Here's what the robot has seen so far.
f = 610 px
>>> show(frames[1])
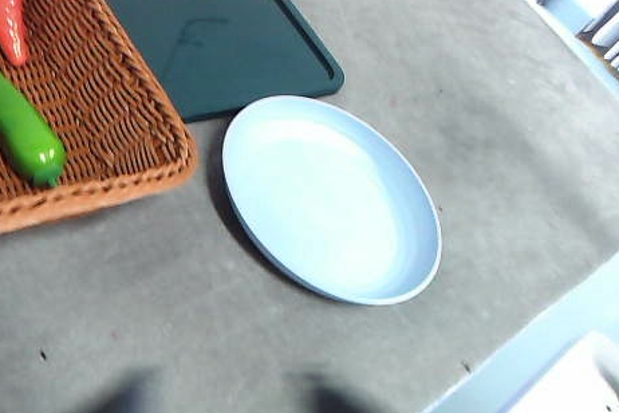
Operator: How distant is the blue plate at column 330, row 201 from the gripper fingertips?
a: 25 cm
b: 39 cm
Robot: b
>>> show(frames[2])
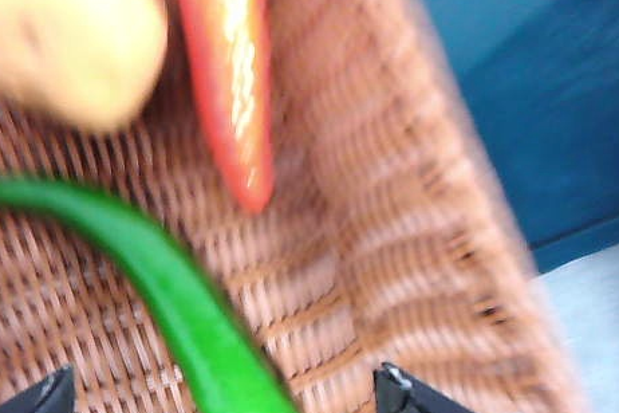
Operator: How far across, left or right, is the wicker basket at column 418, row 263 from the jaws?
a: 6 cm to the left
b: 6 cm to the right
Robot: b
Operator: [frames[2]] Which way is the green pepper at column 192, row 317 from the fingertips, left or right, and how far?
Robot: 1 cm to the left.
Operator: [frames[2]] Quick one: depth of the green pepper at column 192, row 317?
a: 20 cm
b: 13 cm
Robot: a
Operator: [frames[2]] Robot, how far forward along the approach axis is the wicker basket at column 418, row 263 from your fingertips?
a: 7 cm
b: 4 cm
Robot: a
